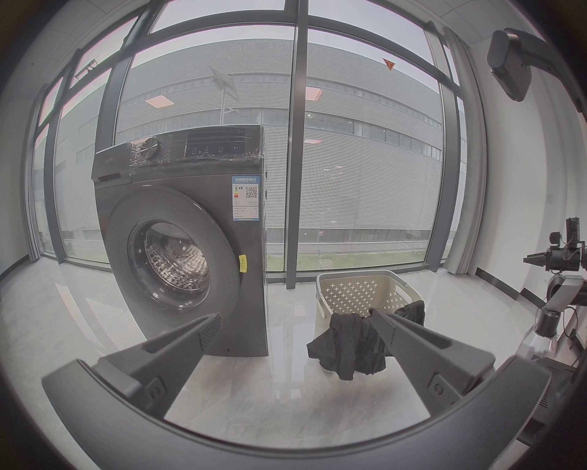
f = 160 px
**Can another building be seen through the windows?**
Yes, a large grey one.

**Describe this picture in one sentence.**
A fisheye view past two dark gripper fingers shows a front-loading washing machine and a laundry basket with dark fabric hanging over it, in front of large windows.

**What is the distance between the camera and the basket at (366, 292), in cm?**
67.3

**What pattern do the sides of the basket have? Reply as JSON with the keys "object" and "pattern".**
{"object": "basket", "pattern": "rows of small holes"}

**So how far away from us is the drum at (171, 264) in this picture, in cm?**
50.1

